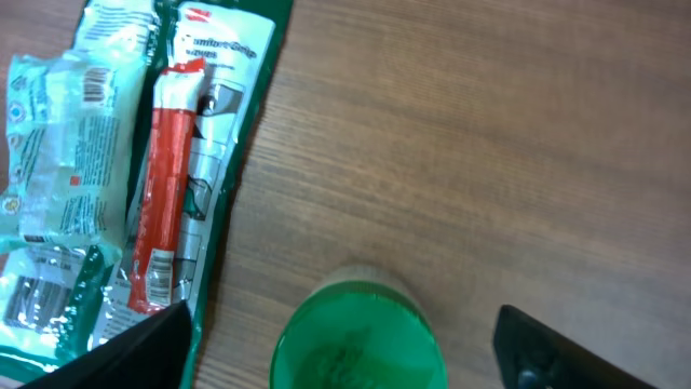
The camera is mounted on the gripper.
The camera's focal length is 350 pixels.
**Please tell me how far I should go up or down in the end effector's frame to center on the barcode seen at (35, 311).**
down 0.084 meters

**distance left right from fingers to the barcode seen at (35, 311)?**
left 0.190 meters

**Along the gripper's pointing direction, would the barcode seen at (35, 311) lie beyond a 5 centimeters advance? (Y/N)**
Y

